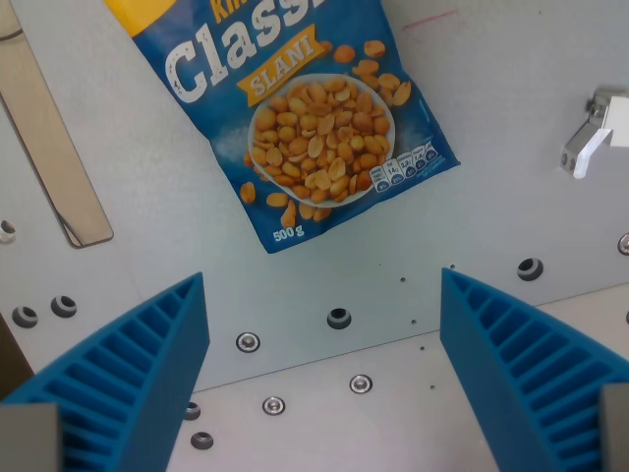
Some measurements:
Prompt: Has the white bracket seen at [598, 133] got more than 60 cm of space between it and the camera?
Response: no

Prompt: How far does the camera sit from point [348, 328]?
Response: 44.8 cm

Prompt: What is the distance between the camera and the beige strip seen at [49, 138]?
Response: 38.2 cm

Prompt: What's the camera's distance to the grey metal table seen at [472, 227]?
Response: 41.6 cm

Prompt: Need depth of point [396, 61] from the camera.
Response: 33.9 cm

Prompt: Range to point [512, 183]?
Response: 40.4 cm

Prompt: How far apart are the beige strip seen at [49, 138] and the grey metal table seen at [472, 227] in real space, point to point?
Response: 28.5 cm

